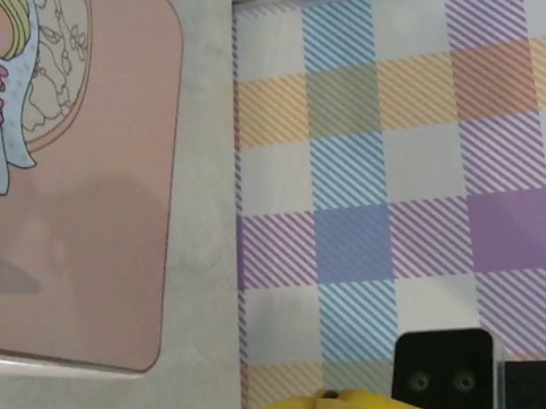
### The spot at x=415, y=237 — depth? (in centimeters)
Its depth is about 58 cm.

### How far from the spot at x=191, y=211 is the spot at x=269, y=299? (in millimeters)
It's about 192 mm.

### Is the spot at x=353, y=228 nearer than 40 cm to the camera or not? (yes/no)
no

